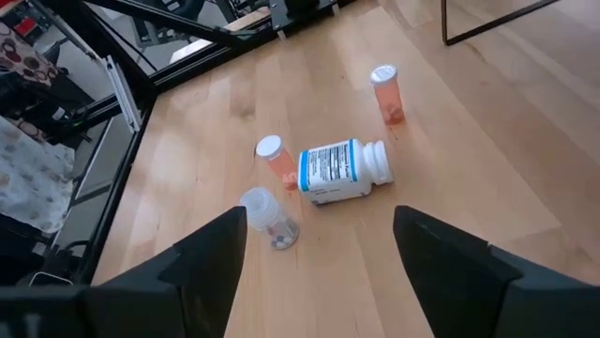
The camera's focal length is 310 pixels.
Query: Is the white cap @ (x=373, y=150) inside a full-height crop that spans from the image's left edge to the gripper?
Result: no
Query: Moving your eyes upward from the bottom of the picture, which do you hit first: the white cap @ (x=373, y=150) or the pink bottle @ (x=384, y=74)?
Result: the white cap
